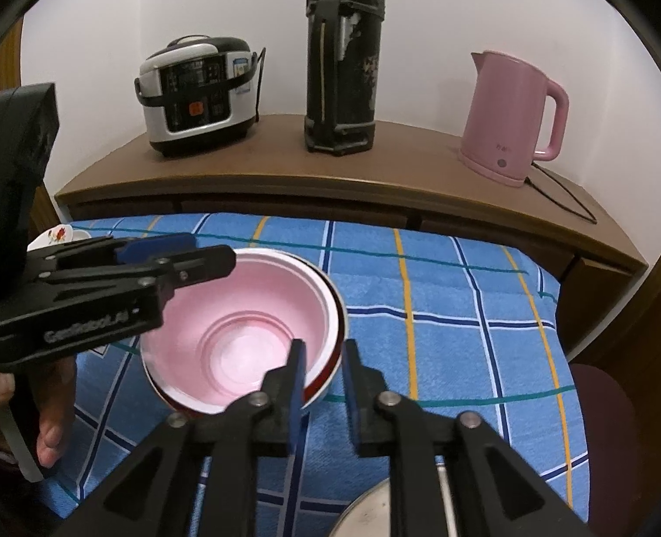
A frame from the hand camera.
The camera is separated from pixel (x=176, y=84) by 28.0 cm.
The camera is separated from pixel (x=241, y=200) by 34.1 cm.
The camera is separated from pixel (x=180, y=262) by 11.4 cm.
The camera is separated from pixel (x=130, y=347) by 18.0 cm.
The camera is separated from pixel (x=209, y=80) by 30.0 cm.
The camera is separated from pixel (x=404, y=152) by 41.6 cm.
